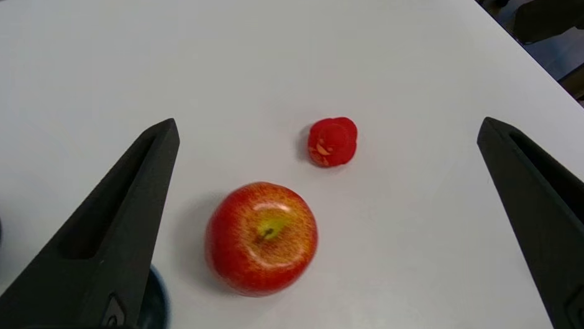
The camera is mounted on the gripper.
Question: How far does the camera sit from point (x=547, y=230)?
Options: 3.4 inches | 2.3 inches
Answer: 3.4 inches

Question: Estimate how far from the lens point (x=481, y=75) is.
Options: 10.5 inches | 19.0 inches
Answer: 19.0 inches

Question: Tell me: point (x=483, y=193) or point (x=297, y=308), which is nearer the camera?
Options: point (x=483, y=193) | point (x=297, y=308)
Answer: point (x=297, y=308)

Question: For point (x=496, y=64) and point (x=199, y=66), whose distance to the camera is larger?
Options: point (x=199, y=66) | point (x=496, y=64)
Answer: point (x=496, y=64)

Question: What's the depth to point (x=563, y=7)?
Options: 434.4 inches | 53.3 inches | 107.3 inches | 215.8 inches
Answer: 53.3 inches

